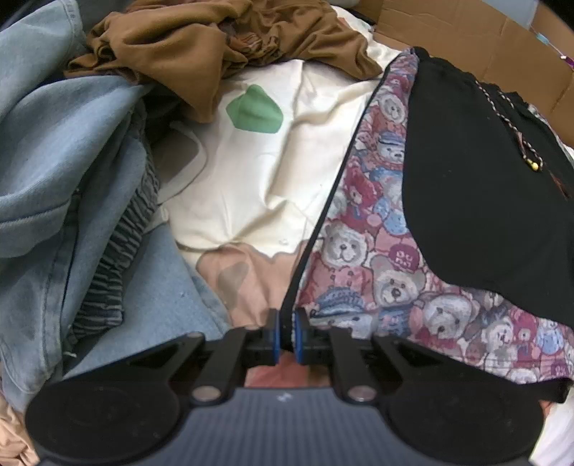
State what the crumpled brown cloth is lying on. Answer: cream-coloured fabric
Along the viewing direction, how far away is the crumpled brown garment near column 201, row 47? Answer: The depth is 14.2 centimeters.
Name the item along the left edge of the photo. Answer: blue denim clothing
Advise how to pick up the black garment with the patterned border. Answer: Pinch a fold of the fabric gently and lift slowly so it doesn't snag or drag other clothes along.
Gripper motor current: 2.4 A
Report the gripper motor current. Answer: 2.4 A
